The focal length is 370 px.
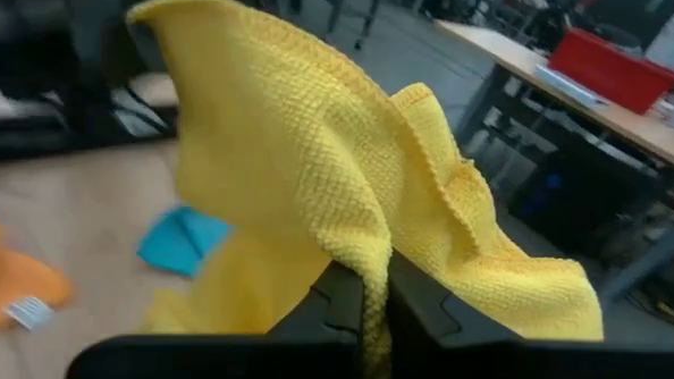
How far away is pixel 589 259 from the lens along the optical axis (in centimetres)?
221.8

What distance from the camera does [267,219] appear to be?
0.115 meters

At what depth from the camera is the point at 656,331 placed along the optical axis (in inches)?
72.91

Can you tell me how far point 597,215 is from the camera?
2.059 meters

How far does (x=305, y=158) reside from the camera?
0.319 feet

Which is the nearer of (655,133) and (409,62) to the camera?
(655,133)

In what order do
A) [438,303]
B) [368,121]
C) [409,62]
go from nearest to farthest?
[438,303]
[368,121]
[409,62]

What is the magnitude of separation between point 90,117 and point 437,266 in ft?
1.610

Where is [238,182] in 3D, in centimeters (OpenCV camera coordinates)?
(-3.2, -0.2, 11.9)

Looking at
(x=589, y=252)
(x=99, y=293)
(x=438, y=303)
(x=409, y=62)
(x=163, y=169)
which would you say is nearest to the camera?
(x=438, y=303)

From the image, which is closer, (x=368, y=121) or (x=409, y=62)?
(x=368, y=121)

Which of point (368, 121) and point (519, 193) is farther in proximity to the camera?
point (519, 193)

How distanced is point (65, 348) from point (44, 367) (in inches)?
0.66

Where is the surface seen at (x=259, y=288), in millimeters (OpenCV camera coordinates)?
(-28, 35, 131)

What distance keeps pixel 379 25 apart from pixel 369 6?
0.880m

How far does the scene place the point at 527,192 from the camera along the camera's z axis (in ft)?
7.590

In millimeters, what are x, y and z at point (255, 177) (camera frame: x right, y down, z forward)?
(-25, -4, 113)

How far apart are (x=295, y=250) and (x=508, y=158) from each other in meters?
2.716

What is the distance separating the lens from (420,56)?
415.9 cm

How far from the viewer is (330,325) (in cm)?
6.1

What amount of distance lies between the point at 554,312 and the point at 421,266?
0.147 feet

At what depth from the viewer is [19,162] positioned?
41.7 cm

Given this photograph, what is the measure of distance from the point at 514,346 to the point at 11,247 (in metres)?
0.443
